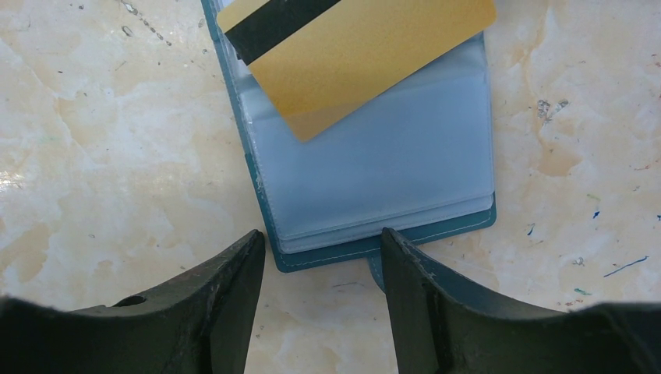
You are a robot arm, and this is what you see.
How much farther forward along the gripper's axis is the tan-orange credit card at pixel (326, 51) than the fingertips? 3.5 cm.
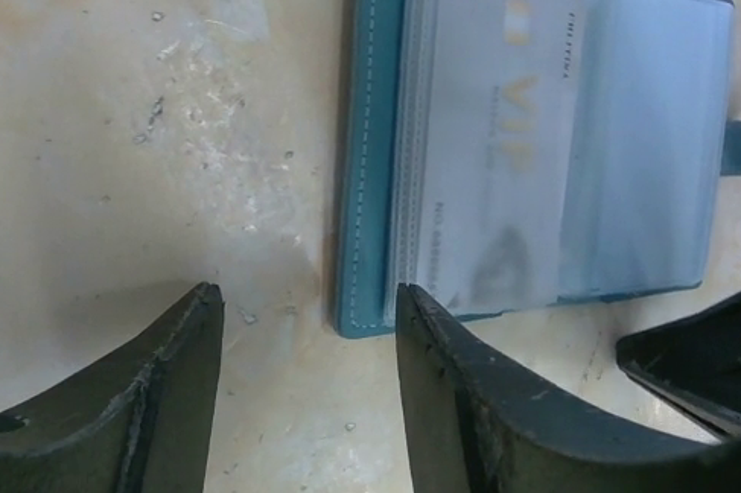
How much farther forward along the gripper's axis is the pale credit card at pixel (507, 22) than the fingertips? 6.6 cm.
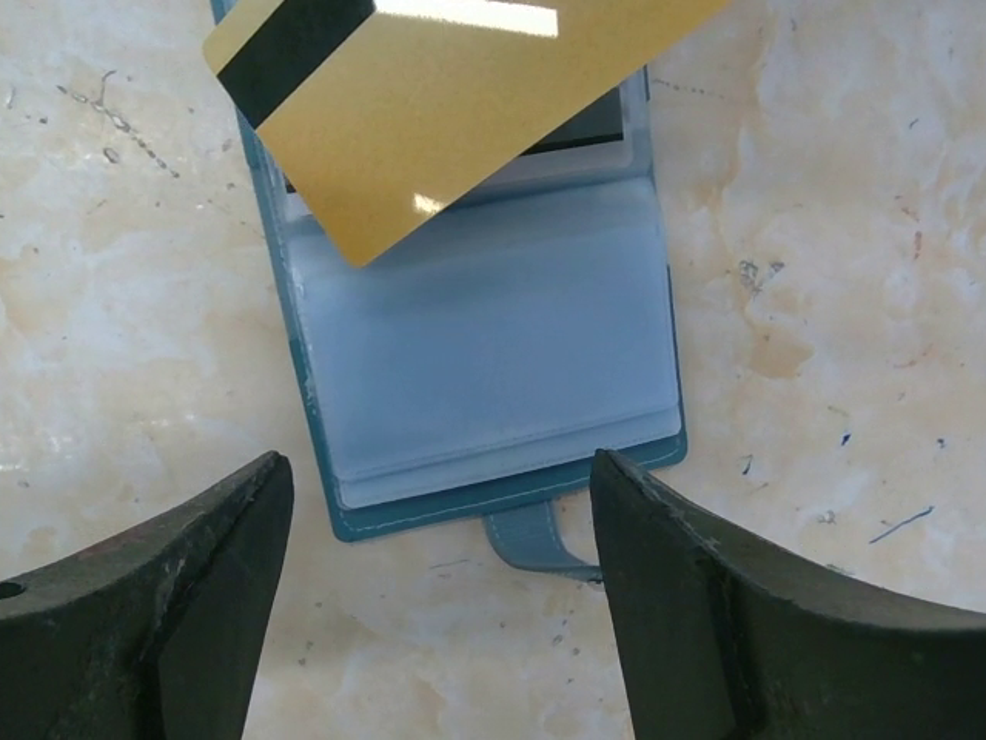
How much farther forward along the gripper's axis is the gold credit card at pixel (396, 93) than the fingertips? 3.7 cm.
